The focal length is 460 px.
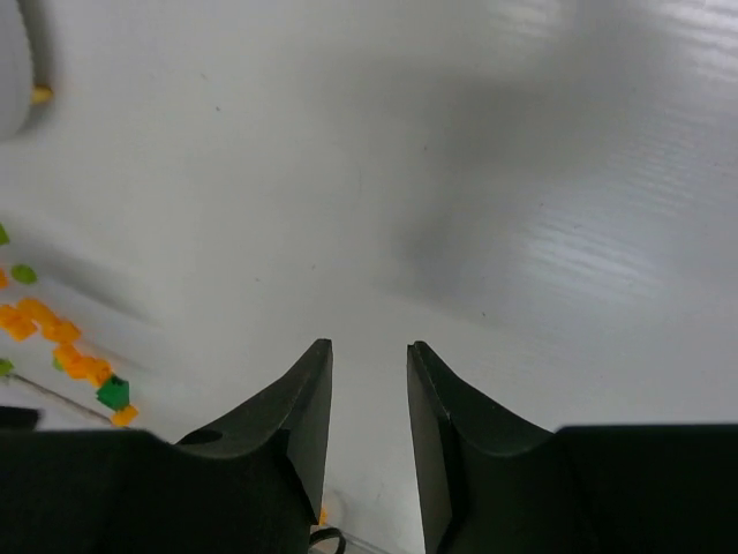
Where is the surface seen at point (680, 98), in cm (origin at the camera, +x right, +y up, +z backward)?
(9.9, 6.0, -14.7)

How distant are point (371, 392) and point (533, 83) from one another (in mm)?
191

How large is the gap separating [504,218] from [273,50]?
0.390 feet

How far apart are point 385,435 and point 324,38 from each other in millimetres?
229

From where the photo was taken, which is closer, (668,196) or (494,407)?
(494,407)

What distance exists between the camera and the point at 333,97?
18.9 centimetres

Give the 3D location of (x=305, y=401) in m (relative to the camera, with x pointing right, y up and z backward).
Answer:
(-0.015, -0.024, -0.093)

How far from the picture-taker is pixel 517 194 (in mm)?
183

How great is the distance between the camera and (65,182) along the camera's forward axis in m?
0.278

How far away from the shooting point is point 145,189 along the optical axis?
0.257m

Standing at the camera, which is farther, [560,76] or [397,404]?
[397,404]

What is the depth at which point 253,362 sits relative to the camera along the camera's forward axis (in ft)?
1.000

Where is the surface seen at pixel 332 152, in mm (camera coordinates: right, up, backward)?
(-20, 58, -202)

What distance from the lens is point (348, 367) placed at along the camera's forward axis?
27.3cm

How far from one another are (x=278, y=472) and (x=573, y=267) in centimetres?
16.2

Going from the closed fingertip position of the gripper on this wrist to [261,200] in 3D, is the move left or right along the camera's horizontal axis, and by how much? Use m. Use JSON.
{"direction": "left", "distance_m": 0.056}

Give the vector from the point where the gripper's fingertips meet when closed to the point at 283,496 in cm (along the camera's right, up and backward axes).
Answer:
(-1.1, -1.0, 8.3)

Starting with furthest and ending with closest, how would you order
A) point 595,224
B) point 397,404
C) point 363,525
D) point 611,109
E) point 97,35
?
point 363,525 > point 397,404 > point 97,35 > point 595,224 > point 611,109

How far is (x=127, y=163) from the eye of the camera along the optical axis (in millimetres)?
251

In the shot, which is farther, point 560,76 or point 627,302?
point 627,302

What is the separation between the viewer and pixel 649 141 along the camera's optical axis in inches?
6.15

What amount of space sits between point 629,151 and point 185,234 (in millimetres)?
228

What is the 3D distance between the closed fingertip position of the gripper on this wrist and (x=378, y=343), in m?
0.106

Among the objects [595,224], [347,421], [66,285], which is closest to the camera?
[595,224]

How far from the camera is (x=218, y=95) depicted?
0.682ft

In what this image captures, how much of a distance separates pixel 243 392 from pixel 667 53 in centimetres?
30.6

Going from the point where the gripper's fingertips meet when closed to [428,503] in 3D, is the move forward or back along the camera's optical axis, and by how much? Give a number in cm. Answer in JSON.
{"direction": "back", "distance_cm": 5.7}
